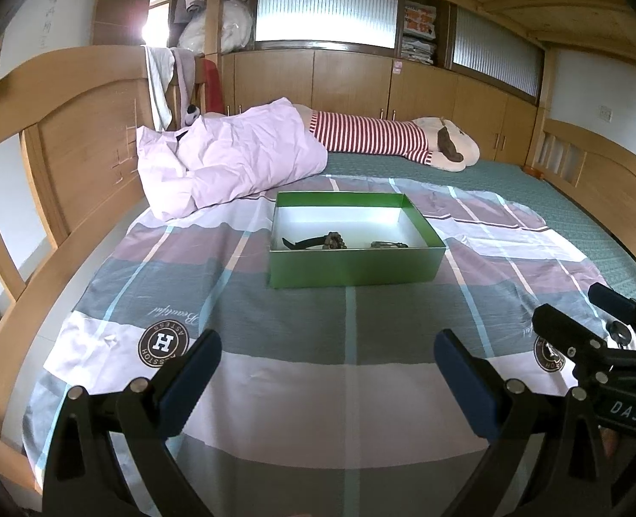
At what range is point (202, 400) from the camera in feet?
0.794

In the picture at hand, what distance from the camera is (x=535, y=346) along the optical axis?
0.297 meters

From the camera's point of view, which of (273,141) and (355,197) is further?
(273,141)

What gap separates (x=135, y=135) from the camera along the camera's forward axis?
0.510 m

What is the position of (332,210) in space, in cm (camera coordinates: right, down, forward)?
(3.1, -10.1, 54.4)

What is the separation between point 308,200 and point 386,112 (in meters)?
0.945

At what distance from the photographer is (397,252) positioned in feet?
1.229

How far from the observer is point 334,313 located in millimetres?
368

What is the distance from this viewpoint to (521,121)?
1106mm

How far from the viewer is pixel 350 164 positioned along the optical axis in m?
0.909

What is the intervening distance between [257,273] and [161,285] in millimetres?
171

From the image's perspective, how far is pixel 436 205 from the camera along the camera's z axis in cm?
66.4

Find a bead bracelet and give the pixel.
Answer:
[334,241]

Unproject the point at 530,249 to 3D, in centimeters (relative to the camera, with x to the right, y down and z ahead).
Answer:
(54.9, -2.1, 51.4)

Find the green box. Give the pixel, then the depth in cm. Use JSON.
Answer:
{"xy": [356, 264], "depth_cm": 38.2}

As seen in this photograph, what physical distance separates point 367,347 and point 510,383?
0.271 m

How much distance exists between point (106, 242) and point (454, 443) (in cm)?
70.8

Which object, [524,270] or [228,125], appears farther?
[228,125]

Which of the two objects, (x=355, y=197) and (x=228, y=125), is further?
(x=228, y=125)
